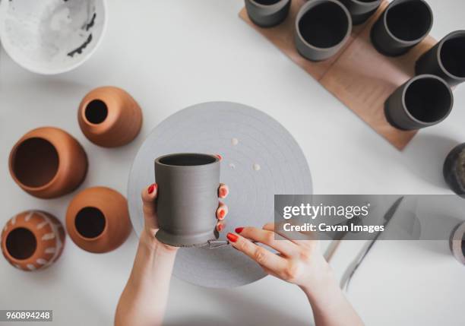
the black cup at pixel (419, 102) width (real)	3 in
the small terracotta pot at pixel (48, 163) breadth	4 in
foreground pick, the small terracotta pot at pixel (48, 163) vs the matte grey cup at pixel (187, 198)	the matte grey cup
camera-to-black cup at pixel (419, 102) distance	26 in
